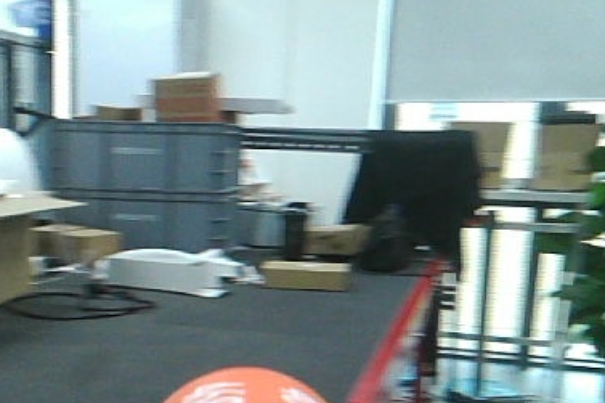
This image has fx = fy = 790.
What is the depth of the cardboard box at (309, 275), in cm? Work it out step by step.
Actual size ≈ 21.3 cm
Endpoints: (263, 273), (348, 277)
Size in pixels = √((348 - 263)² + (277 - 273)²) = 85 px
Depth = focal length × actual size / size in pixels = 790 × 21.3 / 85 = 198.0 cm
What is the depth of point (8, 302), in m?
1.770
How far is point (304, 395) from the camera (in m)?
0.168
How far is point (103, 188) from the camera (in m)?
2.335
